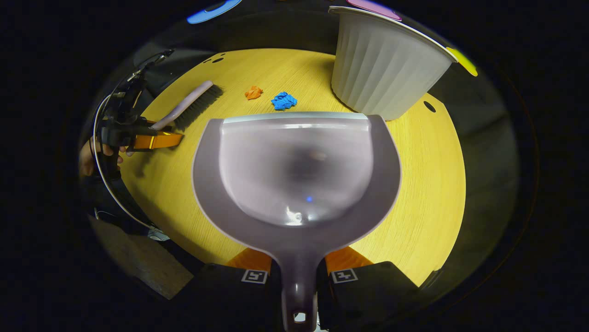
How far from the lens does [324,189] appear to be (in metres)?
0.146

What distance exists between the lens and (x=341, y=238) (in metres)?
0.105

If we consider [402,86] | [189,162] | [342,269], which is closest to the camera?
[342,269]

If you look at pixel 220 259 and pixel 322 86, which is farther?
pixel 322 86

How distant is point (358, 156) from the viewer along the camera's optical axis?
5.95 inches

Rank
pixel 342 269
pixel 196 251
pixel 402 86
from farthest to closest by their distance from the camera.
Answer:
1. pixel 196 251
2. pixel 402 86
3. pixel 342 269

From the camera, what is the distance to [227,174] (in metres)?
0.150

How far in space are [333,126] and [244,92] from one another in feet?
0.734

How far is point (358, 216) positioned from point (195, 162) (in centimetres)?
16.3

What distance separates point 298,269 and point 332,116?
169 mm

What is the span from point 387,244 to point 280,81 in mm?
398

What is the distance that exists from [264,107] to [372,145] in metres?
0.197

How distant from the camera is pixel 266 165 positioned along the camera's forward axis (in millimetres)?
153

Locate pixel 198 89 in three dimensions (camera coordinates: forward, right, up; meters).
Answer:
(0.208, -0.201, 0.187)

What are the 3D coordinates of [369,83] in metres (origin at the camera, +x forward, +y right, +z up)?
(0.152, 0.103, 0.137)

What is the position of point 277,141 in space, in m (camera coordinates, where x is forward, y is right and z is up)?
(0.157, -0.020, 0.035)

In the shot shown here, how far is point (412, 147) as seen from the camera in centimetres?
20.8

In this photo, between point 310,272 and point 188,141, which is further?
point 188,141

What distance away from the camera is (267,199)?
0.475 ft

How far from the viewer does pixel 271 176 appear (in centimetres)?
15.1

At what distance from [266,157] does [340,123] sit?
0.312 ft

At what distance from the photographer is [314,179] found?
14.9 cm

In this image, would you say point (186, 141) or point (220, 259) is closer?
point (220, 259)
